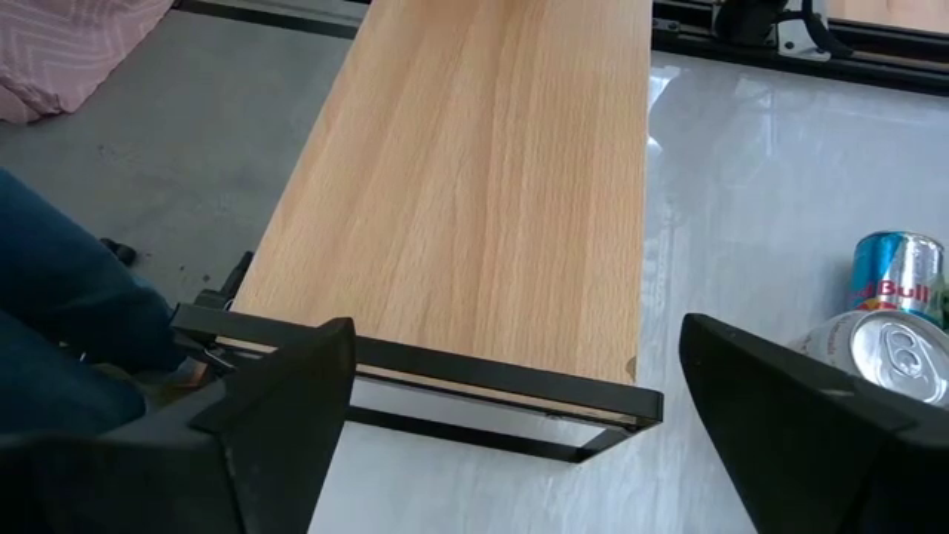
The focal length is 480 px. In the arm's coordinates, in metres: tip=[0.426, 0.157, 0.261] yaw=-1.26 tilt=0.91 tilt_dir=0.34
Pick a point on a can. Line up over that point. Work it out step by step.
Can: pixel (897, 282)
Where the gripper would land: (507, 491)
Error right in the image ≈ 0.287 m
Error up in the image ≈ 0.128 m
Image right, in the arm's axes = (cos(yaw), sin(yaw)) = (cos(-1.26), sin(-1.26)) = (0.306, -0.952)
Image up, in the arm's axes = (-sin(yaw), cos(yaw)) = (0.952, 0.306)
Move = error right × image right + error up × image up = 0.287 × (0.306, -0.952) + 0.128 × (0.952, 0.306) = (0.210, -0.234) m
New position = tip + move = (0.426, 0.157) + (0.210, -0.234) = (0.636, -0.077) m
Distance to move = √(0.210² + (-0.234)²) = 0.314 m
Lined up before moving (within 0.02 m)? 0.314 ≥ 0.02, so no
